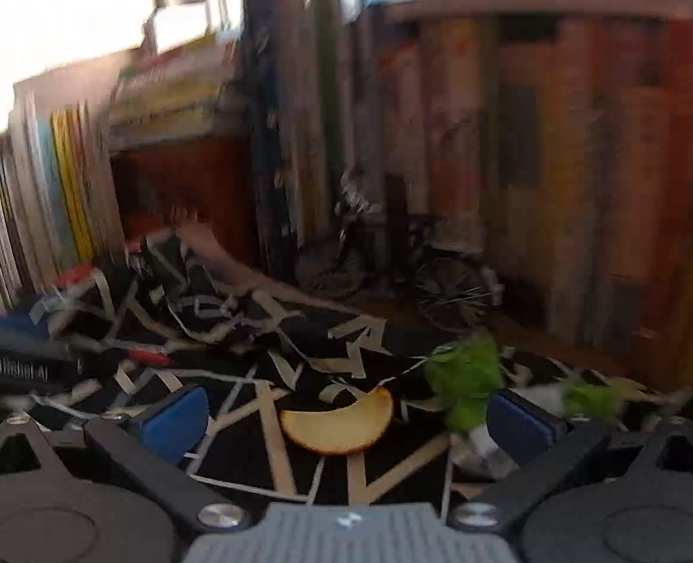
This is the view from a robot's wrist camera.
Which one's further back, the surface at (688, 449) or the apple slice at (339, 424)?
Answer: the apple slice at (339, 424)
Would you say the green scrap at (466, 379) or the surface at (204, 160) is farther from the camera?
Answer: the surface at (204, 160)
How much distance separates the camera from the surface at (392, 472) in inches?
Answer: 8.5 inches
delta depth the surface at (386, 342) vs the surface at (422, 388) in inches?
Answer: 2.0 inches
